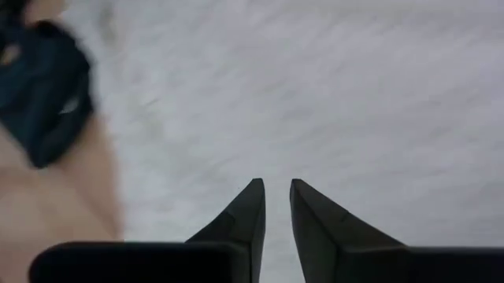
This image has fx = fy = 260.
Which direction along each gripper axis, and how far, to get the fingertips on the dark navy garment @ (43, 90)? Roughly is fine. left by 28 centimeters, then up by 1 centimeter, then forward by 23 centimeters
